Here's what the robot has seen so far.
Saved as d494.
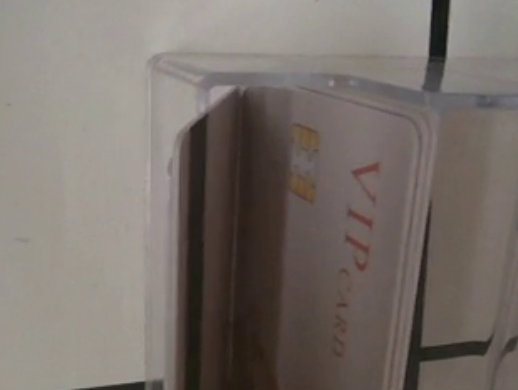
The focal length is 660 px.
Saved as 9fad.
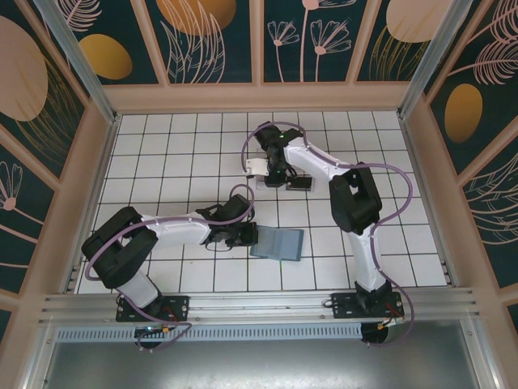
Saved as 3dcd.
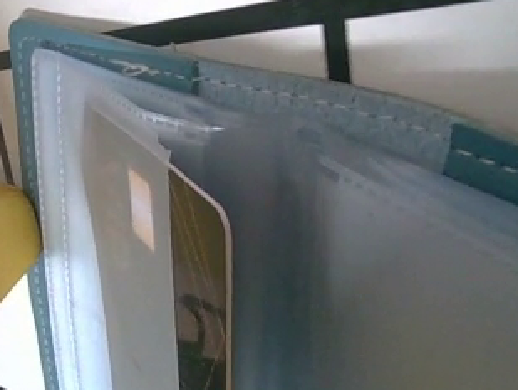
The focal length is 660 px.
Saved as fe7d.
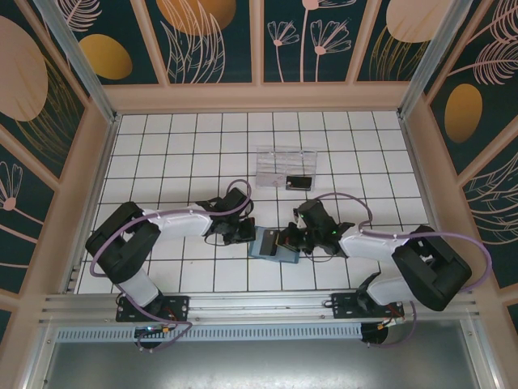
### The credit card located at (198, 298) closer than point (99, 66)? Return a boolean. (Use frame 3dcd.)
True

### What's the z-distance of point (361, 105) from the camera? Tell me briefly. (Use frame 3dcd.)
I'd estimate 83 millimeters.

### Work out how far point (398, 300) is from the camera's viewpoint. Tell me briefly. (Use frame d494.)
I'd estimate 82 millimeters.

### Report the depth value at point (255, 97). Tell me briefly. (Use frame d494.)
The camera is 111 millimeters from point (255, 97).

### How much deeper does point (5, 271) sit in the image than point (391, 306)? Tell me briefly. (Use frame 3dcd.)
Point (5, 271) is 62 millimeters farther back.

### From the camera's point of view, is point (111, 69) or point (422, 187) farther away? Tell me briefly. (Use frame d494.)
Point (111, 69) is the more distant one.

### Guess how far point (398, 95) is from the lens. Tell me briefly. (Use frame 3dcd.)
About 84 millimeters.

